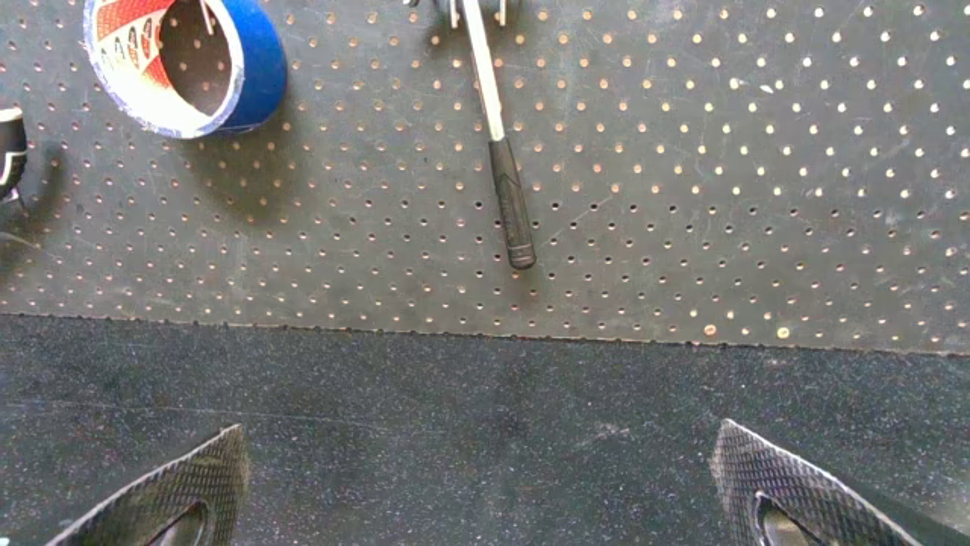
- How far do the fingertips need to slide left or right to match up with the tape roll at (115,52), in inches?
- 8.7 inches left
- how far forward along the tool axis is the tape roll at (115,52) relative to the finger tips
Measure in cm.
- ~24.3 centimetres
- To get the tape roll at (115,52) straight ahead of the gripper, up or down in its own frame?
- up
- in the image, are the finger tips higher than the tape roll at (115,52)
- no
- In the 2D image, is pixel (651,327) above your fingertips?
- yes
